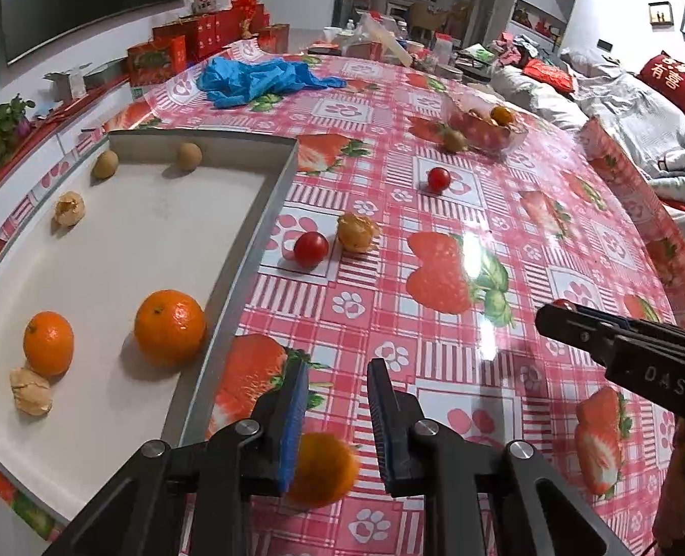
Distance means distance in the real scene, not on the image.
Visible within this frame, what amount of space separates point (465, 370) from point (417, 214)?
135mm

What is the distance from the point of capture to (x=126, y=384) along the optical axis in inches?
5.23

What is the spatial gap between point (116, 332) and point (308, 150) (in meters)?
0.237

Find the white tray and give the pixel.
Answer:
(254, 225)

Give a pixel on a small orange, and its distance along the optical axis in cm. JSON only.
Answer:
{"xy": [325, 468], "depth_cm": 9.8}

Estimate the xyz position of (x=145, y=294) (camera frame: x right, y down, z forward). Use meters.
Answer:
(-0.123, 0.010, 0.167)

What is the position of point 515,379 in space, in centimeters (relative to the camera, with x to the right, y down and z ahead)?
(10.9, 6.3, 16.9)

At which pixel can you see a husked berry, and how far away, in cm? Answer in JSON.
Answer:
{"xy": [357, 231], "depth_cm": 19.7}

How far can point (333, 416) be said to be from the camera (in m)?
0.146

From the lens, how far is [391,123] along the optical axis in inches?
14.08

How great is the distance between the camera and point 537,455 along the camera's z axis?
2.30 inches

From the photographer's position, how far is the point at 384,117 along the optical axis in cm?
36.7

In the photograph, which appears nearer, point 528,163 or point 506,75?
point 528,163

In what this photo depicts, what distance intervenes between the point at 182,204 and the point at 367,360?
18.0cm

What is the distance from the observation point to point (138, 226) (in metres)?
0.199

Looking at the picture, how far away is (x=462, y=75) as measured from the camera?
67.9 centimetres

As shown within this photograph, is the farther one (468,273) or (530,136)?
(530,136)

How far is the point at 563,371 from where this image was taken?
0.175m

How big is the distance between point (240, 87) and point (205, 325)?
0.367 meters

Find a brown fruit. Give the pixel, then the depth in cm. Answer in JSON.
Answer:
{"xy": [455, 140], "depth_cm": 32.0}

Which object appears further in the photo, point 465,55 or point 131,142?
point 465,55
